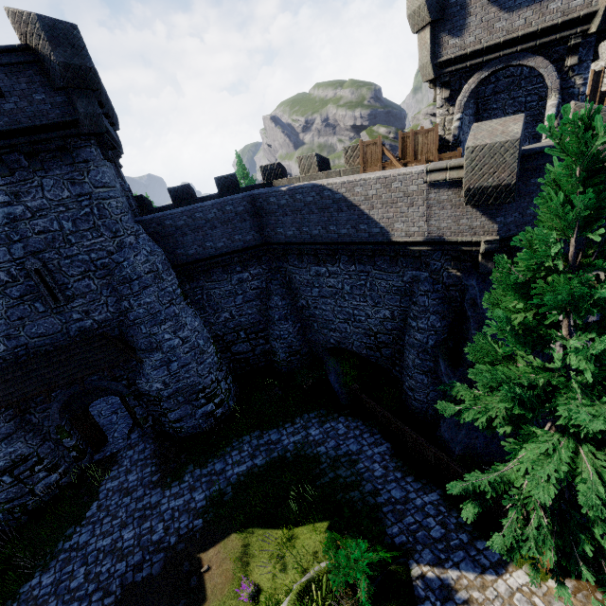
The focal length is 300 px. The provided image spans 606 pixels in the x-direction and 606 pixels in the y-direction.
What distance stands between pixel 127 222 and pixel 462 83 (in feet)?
49.1

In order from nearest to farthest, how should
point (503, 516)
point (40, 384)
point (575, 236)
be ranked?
point (575, 236), point (503, 516), point (40, 384)

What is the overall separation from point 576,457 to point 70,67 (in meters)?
17.7

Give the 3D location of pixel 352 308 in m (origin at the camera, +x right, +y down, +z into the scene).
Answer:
(2.58, 0.27, 15.71)

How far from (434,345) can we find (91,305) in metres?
14.9

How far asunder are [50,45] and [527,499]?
17925 mm

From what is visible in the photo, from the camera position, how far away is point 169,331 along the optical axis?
46.8 feet

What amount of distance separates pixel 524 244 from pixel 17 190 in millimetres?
15813

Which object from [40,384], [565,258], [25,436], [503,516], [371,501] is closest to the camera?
[565,258]

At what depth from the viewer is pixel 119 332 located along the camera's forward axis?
1403 cm

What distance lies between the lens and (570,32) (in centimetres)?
993

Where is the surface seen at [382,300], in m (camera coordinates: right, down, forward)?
(3.78, -0.11, 14.48)

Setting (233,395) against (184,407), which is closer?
(184,407)

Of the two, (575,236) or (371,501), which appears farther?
(371,501)

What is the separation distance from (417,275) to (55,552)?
18.2m

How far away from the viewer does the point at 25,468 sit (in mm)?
13375

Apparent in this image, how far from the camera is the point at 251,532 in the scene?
36.2 ft

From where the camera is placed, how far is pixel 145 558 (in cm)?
1098

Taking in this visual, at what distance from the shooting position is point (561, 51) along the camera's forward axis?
414 inches

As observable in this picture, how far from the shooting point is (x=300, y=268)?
16391mm

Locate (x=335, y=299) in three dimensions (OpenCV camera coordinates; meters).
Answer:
(1.73, -0.18, 16.08)

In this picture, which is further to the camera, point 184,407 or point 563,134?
point 184,407

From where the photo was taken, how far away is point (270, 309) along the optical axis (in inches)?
711
